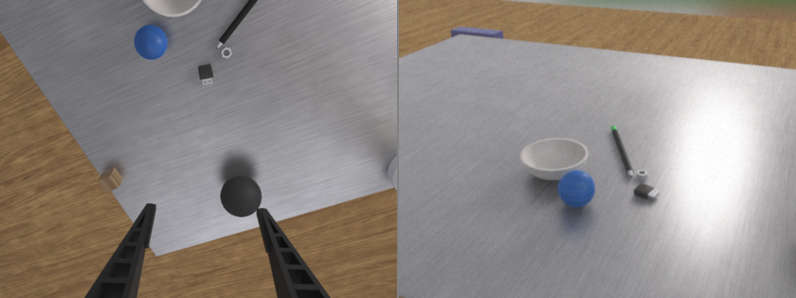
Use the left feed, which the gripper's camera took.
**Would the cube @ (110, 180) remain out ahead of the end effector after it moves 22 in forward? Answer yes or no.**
No.

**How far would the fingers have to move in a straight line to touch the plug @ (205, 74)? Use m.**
Approximately 0.278 m.

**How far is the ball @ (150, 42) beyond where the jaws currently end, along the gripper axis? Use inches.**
Approximately 9.6 in.

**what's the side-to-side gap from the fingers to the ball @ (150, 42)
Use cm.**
Left: 6.4 cm.

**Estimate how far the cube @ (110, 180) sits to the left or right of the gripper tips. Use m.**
Left: 0.149 m.

